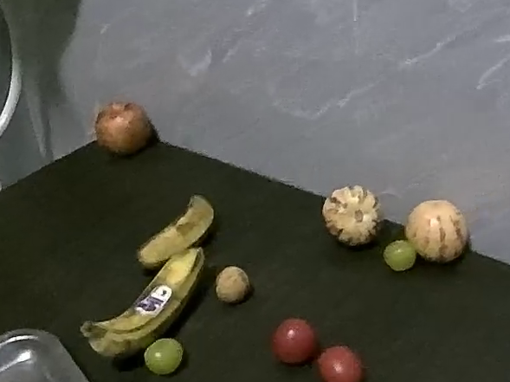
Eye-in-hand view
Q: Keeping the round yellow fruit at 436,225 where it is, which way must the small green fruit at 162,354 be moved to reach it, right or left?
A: Right.
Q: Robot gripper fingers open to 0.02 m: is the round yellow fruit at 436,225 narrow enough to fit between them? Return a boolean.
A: False
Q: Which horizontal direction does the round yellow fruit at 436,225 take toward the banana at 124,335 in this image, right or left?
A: Left.
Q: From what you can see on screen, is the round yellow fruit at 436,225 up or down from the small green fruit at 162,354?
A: Up.
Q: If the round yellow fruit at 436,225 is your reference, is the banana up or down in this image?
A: Down.
